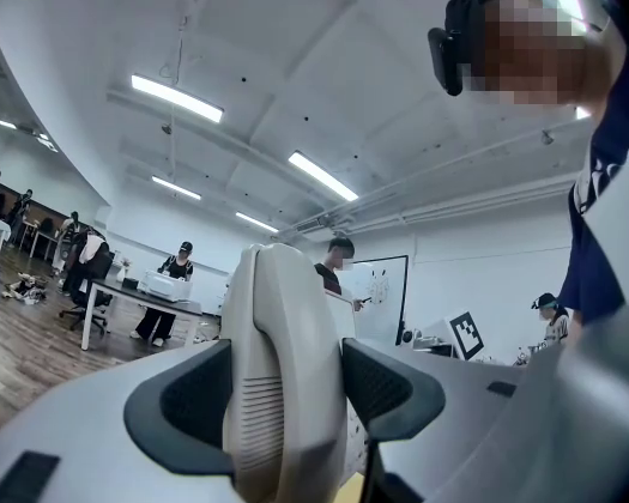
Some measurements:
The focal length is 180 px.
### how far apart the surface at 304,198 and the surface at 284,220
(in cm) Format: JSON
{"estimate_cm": 135.2}

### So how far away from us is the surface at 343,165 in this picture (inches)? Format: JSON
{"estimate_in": 137.6}

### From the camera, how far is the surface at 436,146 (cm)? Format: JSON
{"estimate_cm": 265.7}

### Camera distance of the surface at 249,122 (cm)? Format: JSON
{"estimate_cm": 269.0}

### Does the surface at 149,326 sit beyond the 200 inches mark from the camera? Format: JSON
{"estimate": false}

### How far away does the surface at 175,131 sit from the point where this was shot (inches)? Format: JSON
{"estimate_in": 105.4}

